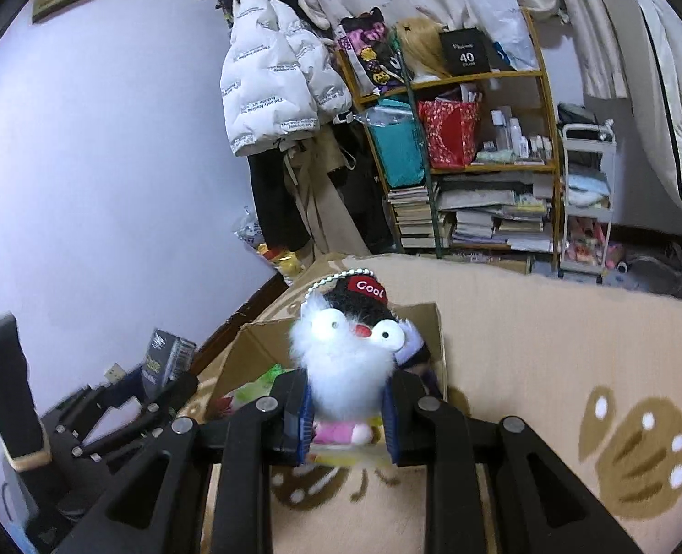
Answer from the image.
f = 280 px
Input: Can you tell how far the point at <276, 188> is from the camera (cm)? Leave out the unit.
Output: 104.5
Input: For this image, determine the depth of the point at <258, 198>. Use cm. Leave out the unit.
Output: 107.7
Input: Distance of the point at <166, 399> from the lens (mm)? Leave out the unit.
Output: 143
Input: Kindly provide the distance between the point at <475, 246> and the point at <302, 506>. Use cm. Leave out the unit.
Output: 105.5
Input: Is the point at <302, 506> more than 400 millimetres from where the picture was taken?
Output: Nope.
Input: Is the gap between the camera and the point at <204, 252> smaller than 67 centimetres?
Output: Nope.
